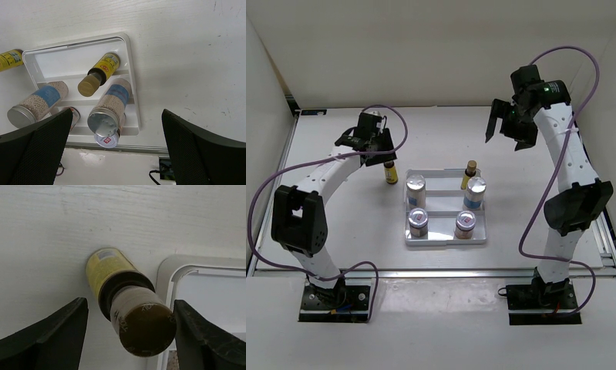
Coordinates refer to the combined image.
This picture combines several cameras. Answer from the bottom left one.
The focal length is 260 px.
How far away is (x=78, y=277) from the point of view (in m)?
0.264

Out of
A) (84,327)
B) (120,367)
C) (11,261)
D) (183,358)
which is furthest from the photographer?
(120,367)

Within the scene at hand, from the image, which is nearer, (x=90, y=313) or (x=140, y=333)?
(x=140, y=333)

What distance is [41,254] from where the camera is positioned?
253mm

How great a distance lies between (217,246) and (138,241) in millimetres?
90

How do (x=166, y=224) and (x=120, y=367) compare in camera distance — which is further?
(x=120, y=367)

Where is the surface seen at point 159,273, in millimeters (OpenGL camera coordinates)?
(38, 4, -268)

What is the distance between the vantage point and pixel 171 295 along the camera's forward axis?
23.9cm

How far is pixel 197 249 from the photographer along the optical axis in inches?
11.02

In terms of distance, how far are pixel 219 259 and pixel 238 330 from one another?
0.309 ft

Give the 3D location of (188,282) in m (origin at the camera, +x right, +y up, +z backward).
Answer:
(0.070, -0.005, -0.277)

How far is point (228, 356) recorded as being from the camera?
6.8 cm

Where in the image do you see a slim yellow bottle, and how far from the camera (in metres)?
(105, 271), 0.184 metres

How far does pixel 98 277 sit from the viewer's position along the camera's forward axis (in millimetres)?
189

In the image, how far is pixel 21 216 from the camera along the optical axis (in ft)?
0.794

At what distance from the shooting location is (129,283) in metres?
0.153

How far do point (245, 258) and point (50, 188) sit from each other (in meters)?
0.221
